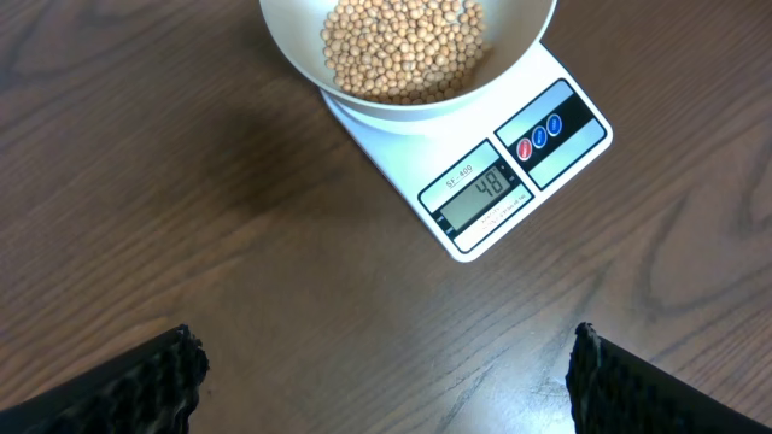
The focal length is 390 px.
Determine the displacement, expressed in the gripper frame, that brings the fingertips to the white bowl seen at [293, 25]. Approximately 6.0 cm to the left, 7.2 cm up and 20.5 cm forward.
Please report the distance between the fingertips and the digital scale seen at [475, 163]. Roughly 21.4 cm.
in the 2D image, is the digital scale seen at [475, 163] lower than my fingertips No.
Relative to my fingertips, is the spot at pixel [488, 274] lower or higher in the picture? The spot at pixel [488, 274] is higher in the picture.
